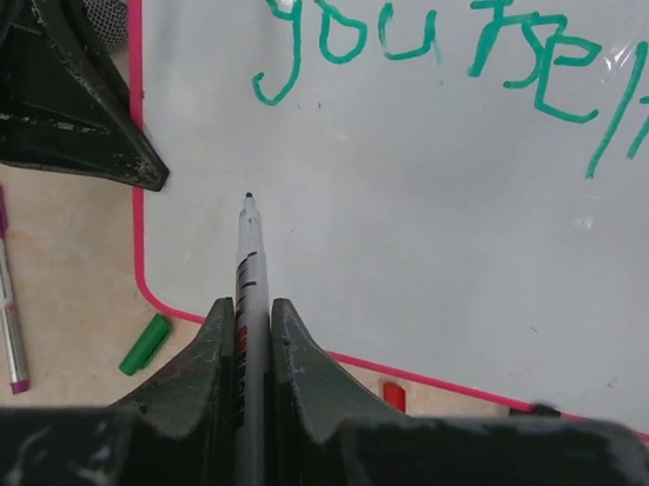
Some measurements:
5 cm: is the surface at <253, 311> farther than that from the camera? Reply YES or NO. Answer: YES
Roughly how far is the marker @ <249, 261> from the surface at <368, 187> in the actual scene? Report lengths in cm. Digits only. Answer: 9.1
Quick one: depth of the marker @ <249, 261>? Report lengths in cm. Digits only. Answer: 16.1
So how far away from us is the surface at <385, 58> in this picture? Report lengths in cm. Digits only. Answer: 20.0
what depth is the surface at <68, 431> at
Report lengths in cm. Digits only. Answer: 3.1
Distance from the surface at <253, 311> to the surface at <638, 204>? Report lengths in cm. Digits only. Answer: 18.1
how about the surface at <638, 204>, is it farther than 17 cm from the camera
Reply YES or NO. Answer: YES
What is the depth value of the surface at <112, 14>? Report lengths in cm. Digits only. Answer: 30.1
